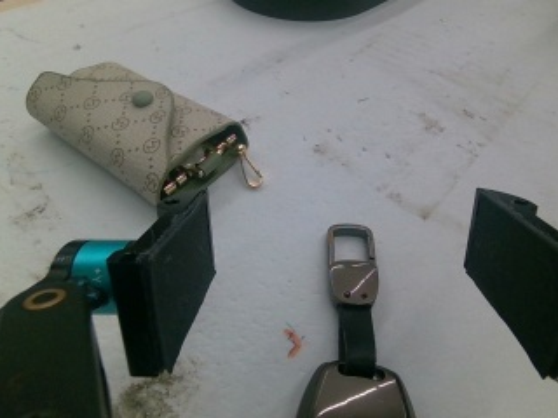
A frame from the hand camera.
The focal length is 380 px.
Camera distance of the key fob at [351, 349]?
134 millimetres.
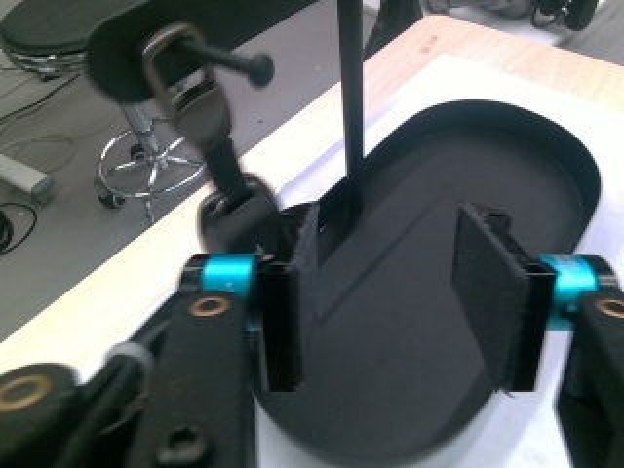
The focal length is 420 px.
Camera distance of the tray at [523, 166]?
328 millimetres.
